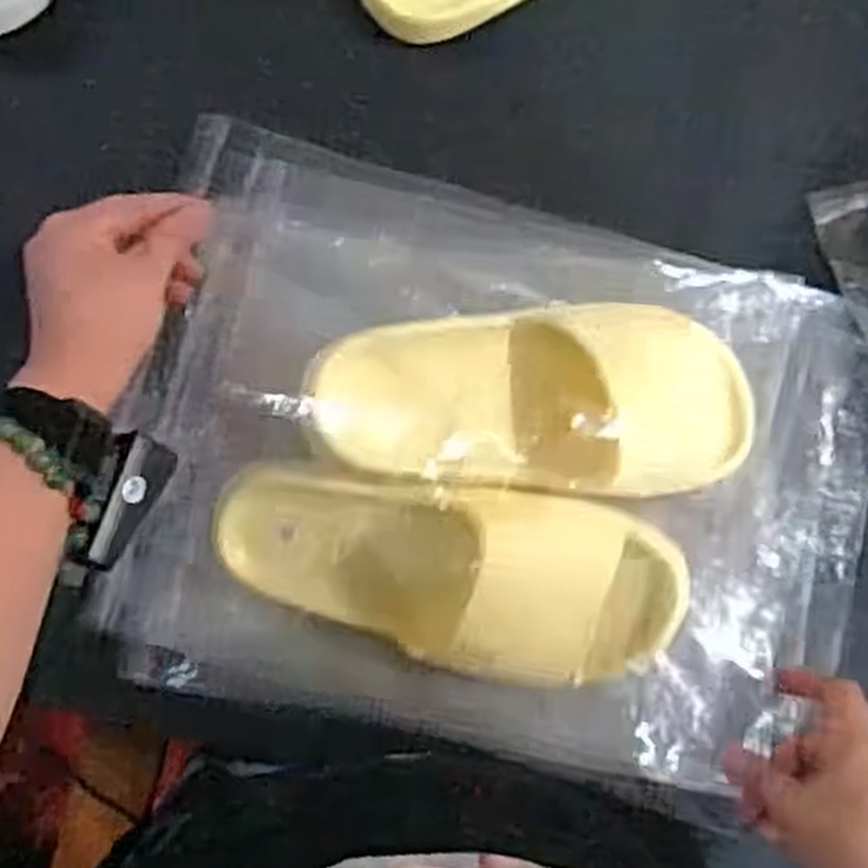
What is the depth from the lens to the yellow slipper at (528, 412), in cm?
54.0
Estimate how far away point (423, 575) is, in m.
0.52
